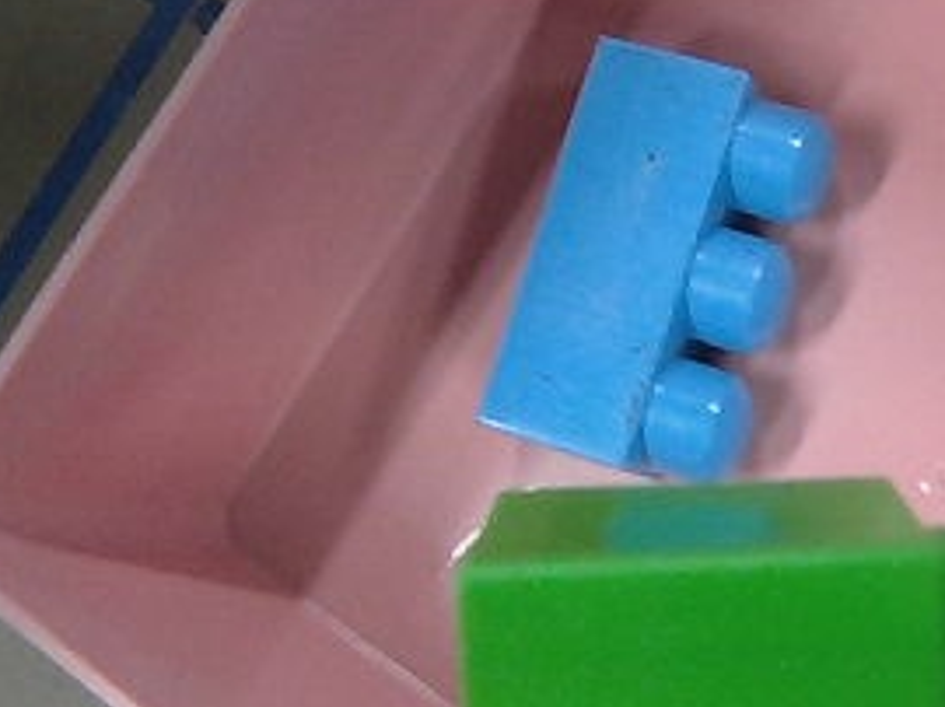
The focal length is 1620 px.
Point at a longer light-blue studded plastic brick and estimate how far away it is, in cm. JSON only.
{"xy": [645, 271], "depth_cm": 36.8}
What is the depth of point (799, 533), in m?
0.135
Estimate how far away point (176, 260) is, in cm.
34.7
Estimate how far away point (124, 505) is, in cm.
37.5
